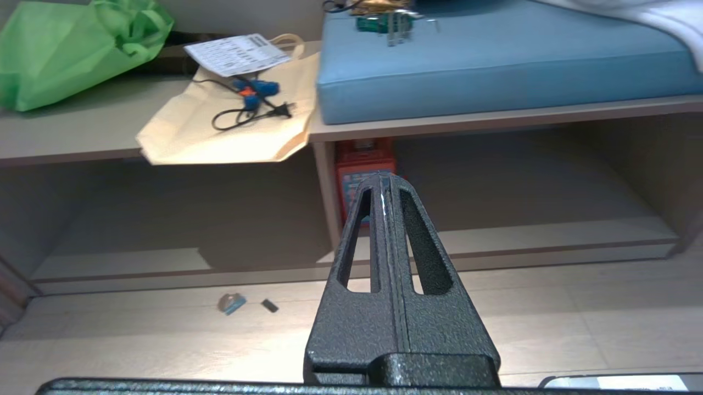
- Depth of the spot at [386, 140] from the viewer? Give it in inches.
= 34.2
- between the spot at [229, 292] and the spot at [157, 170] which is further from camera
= spot at [157, 170]
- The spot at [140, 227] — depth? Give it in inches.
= 38.6
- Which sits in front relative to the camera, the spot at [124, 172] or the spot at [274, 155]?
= spot at [274, 155]
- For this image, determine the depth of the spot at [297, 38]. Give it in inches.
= 36.8
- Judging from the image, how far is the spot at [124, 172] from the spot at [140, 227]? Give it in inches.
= 11.5
